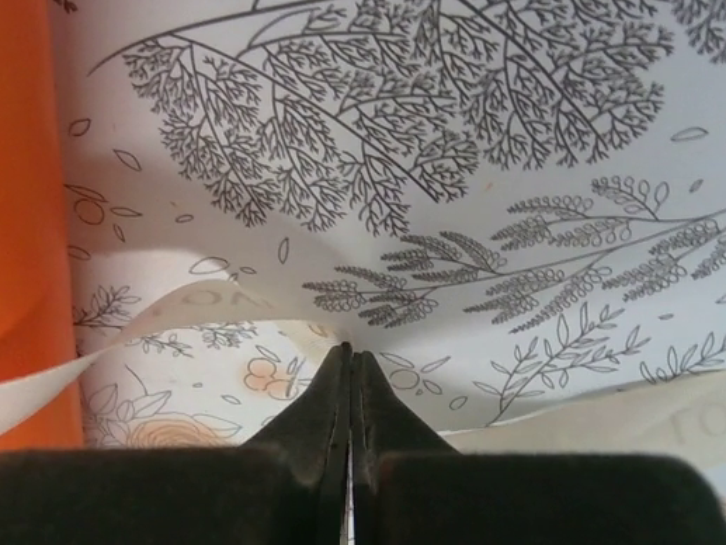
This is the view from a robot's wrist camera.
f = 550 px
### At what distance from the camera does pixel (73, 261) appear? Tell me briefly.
Approximately 5.8 in.

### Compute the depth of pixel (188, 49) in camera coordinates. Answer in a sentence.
I'd say 4.5 in.

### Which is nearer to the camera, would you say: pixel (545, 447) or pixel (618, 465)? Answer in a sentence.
The nearer one is pixel (618, 465).

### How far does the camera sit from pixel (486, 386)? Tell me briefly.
6.1 in or so.

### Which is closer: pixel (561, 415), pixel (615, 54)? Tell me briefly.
Pixel (615, 54), I think.

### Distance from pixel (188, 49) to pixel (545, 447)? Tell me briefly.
roughly 5.6 in

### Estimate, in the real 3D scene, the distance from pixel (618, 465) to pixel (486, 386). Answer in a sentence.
That's roughly 4.9 in.

